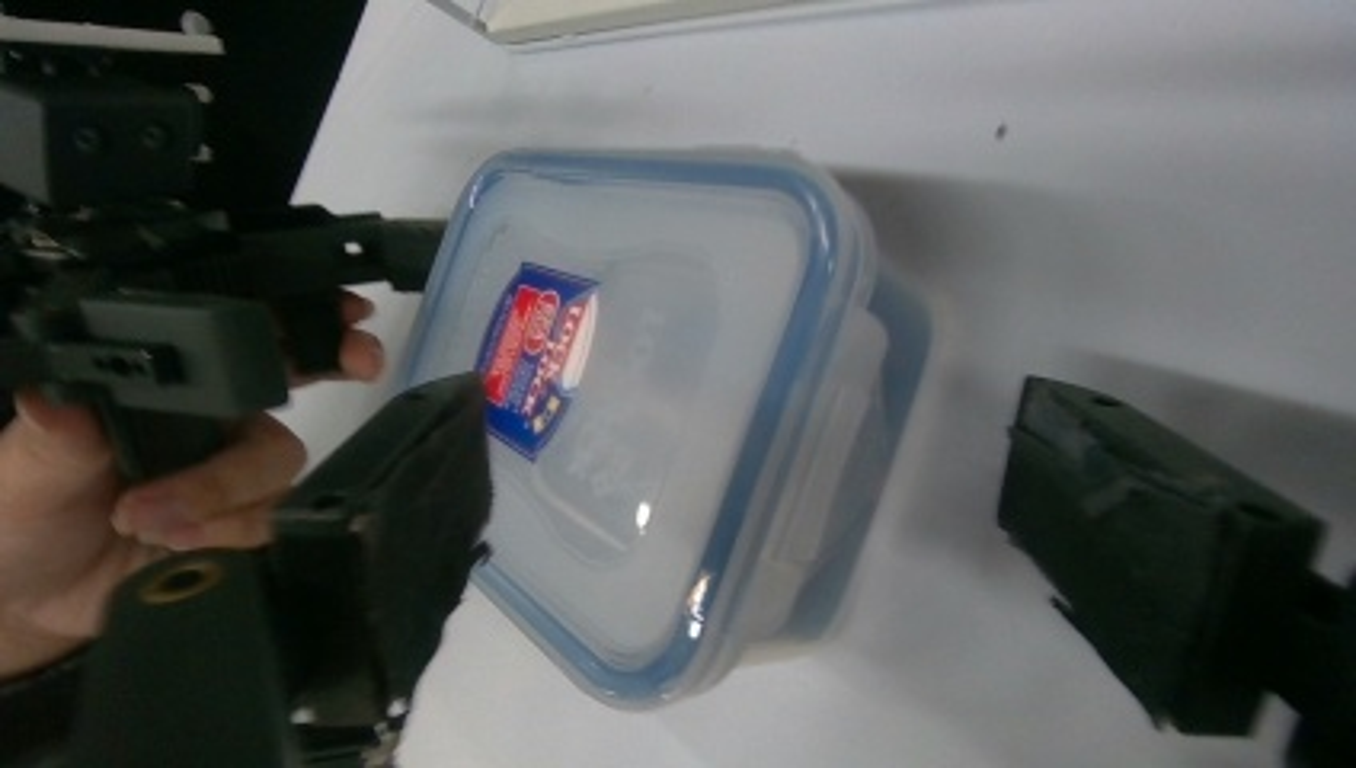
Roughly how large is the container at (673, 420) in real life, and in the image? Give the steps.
True size ≈ 9.4 cm
Edge pixels: (561, 667), (733, 151)
Apparent size = √((733 - 561)² + (667 - 151)²) = 544 px
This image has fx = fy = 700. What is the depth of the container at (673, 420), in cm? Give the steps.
Distance = focal length × true size / apparent size = 700 × 9.4 / 544 = 12.1 cm
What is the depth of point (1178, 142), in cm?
11.7
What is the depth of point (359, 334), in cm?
23.7
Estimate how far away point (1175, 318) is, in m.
0.112
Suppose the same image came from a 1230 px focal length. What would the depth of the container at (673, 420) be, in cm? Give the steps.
Distance = focal length × true size / apparent size = 1230 × 9.4 / 544 = 21.3 cm
